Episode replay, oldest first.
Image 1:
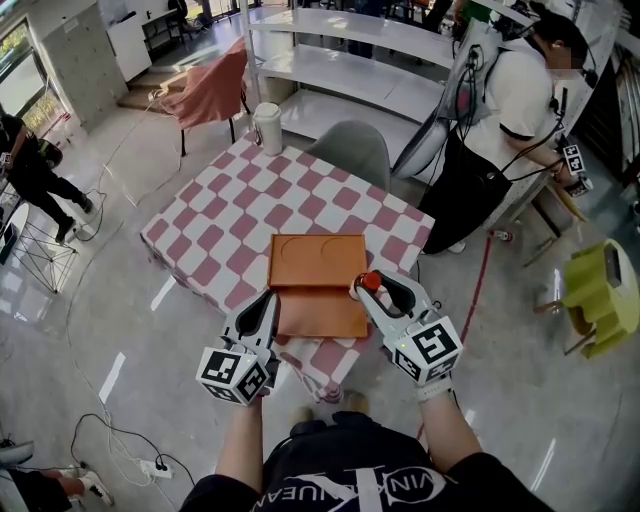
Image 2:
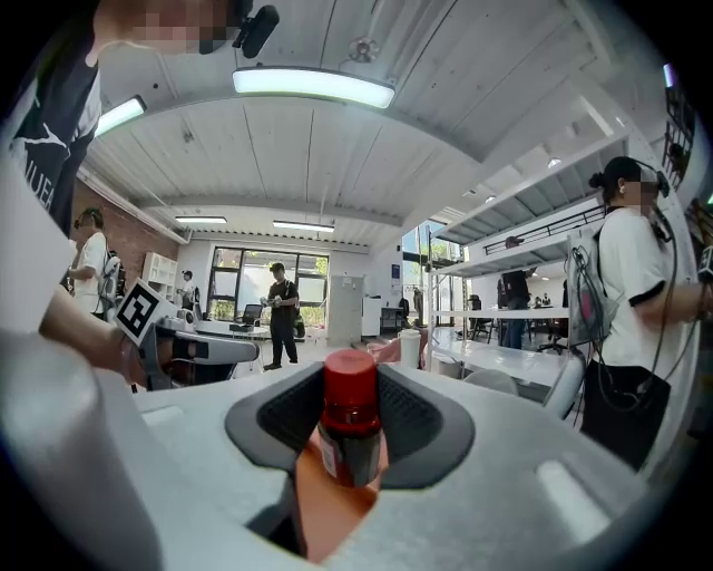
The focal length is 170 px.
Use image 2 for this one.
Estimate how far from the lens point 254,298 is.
The depth is 4.36 m.

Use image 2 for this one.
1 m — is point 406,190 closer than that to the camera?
Nope

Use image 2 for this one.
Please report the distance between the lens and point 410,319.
About 5.36 m.

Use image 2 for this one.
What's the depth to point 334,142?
It's 1.63 m away.

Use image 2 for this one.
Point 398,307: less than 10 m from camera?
Yep

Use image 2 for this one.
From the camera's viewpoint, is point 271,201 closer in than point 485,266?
Nope

